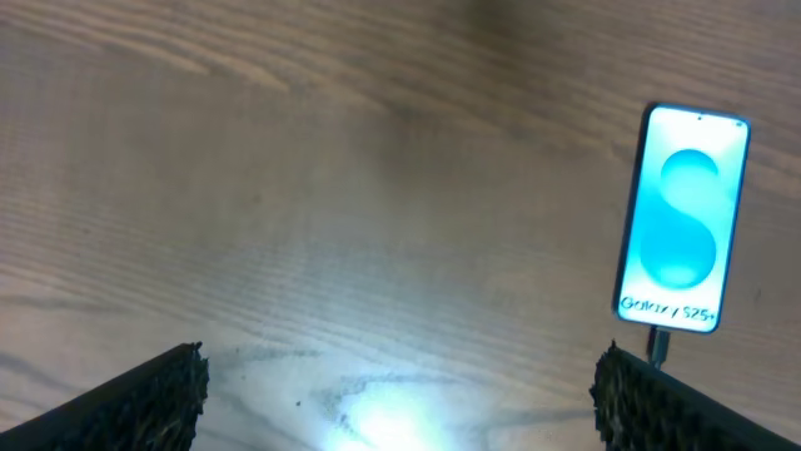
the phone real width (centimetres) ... 8
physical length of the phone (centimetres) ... 16
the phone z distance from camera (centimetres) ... 29
